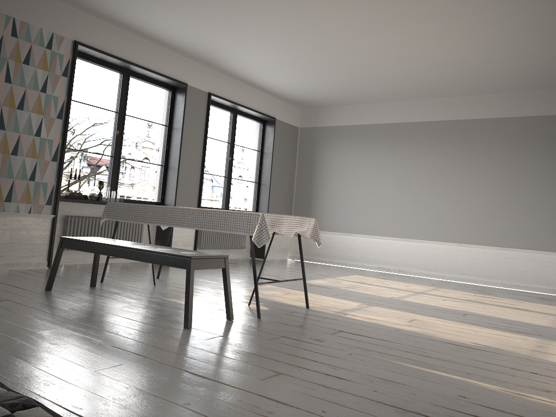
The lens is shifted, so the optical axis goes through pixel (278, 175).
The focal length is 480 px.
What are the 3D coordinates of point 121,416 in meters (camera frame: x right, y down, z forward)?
(-0.56, 0.86, 1.71)

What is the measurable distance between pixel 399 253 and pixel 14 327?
6532mm

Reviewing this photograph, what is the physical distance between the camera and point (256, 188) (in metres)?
8.89

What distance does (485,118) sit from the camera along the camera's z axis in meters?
7.70

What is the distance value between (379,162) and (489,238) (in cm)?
223

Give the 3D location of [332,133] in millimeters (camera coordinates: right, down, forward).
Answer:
(1050, -815, 9241)

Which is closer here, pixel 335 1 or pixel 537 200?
pixel 335 1

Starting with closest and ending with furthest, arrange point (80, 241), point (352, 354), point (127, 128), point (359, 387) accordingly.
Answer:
point (359, 387)
point (352, 354)
point (80, 241)
point (127, 128)

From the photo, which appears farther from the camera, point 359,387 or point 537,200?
point 537,200

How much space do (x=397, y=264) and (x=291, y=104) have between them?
11.8 feet

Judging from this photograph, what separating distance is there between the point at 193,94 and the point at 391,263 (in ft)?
14.3

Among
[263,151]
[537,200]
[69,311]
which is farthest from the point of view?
[263,151]

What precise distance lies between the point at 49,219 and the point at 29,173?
1.84ft

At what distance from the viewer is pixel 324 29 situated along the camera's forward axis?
5.63 metres

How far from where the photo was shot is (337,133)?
9175mm

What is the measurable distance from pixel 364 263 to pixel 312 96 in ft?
10.3

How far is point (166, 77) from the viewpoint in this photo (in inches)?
264

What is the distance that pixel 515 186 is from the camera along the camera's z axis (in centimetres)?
734

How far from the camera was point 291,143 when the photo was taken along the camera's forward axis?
9466mm

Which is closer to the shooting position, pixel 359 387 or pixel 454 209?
pixel 359 387

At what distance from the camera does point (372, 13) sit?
5.10 meters

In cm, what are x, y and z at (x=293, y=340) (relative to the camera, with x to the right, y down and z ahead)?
(10, 104, 301)

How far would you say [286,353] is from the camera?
2708 millimetres
